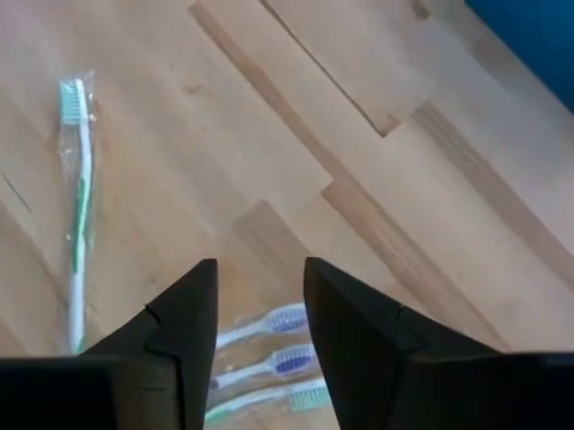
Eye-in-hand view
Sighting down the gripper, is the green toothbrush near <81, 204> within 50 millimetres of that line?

No

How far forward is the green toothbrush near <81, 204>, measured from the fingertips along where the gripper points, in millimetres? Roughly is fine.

142 millimetres

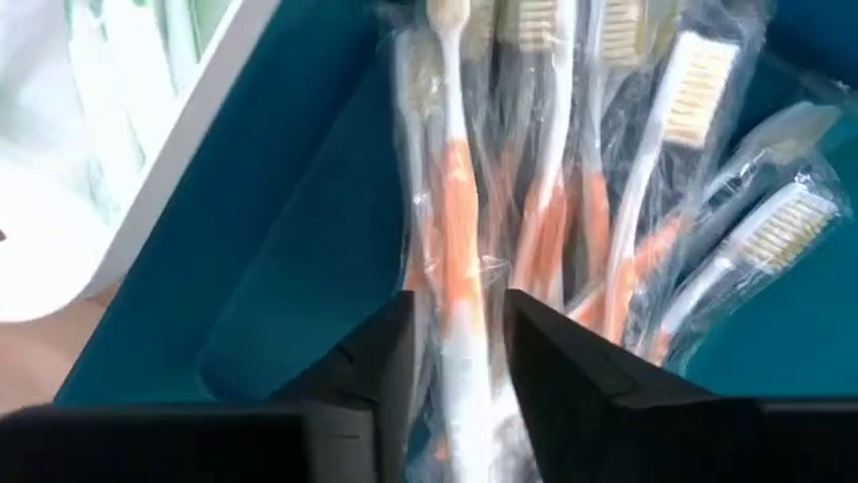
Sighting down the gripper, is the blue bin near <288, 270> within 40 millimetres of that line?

No

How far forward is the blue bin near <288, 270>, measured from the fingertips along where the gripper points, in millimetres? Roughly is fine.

63 millimetres

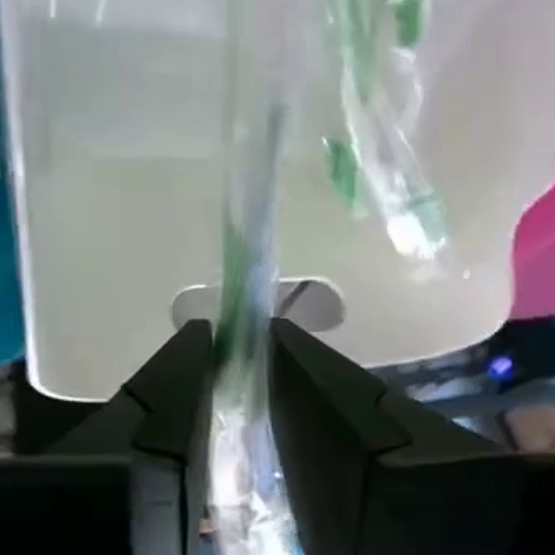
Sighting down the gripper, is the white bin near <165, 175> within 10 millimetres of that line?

No

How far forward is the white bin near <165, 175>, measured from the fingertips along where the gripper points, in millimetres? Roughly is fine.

83 millimetres

